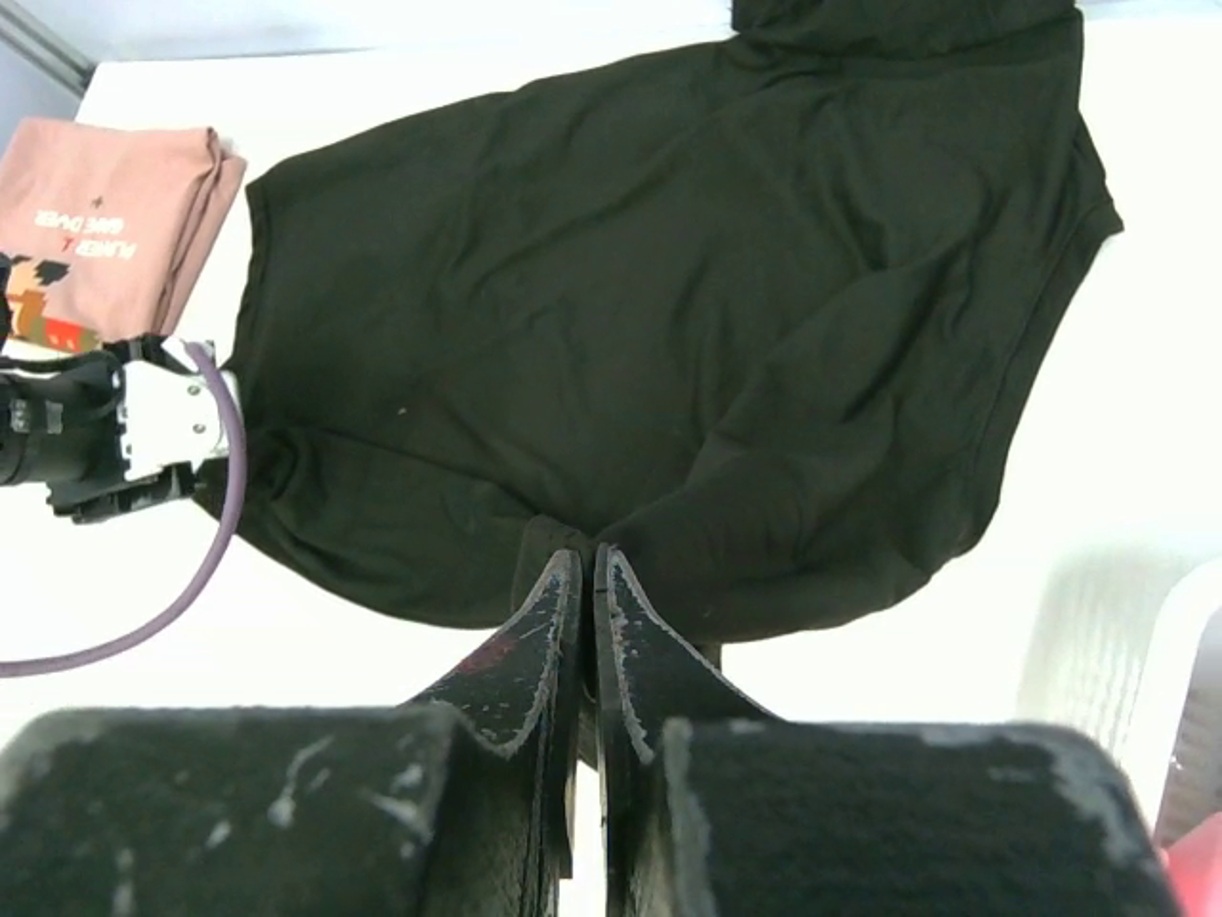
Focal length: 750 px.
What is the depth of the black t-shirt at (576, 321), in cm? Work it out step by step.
True size ≈ 57.3 cm
Endpoints: (239, 321), (1060, 321)
Size in the image = 1060 − 239 = 821 px
Depth = focal length × true size / size in the image = 750 × 57.3 / 821 = 52.3 cm
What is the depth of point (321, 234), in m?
0.589
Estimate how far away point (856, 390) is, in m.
0.409
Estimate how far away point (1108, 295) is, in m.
0.401
